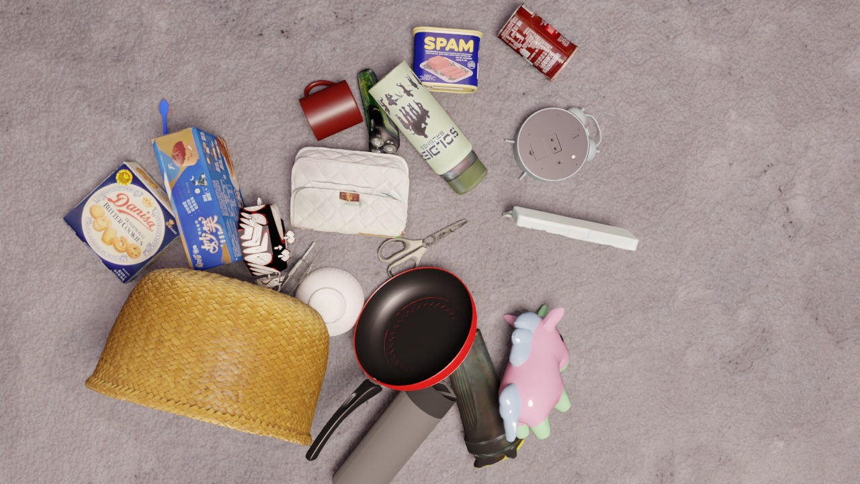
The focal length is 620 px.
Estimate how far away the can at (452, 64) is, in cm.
102.9
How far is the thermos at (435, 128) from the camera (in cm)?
100.9
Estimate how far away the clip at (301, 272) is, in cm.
102.7
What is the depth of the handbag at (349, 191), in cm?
100.5
